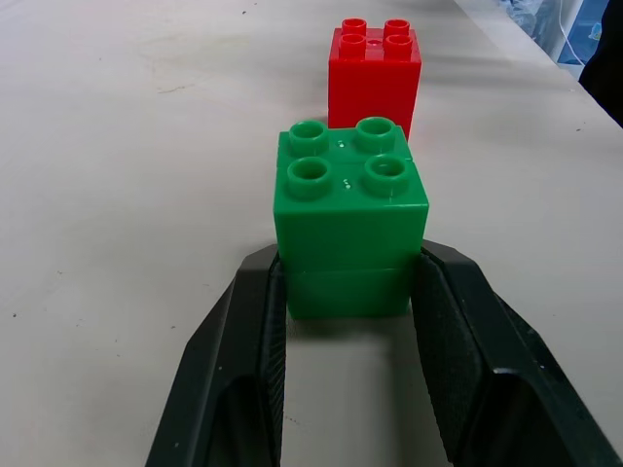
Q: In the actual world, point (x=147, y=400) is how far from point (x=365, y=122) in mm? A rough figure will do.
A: approx. 84 millimetres
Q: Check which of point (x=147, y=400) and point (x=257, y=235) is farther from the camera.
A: point (x=257, y=235)
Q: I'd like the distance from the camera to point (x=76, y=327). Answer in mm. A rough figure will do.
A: approx. 97 millimetres
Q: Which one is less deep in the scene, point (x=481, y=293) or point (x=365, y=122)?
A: point (x=481, y=293)
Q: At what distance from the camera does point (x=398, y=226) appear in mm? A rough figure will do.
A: approx. 84 millimetres
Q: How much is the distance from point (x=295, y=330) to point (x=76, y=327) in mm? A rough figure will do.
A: approx. 56 millimetres
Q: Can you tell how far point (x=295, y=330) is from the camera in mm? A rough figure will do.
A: approx. 95 millimetres
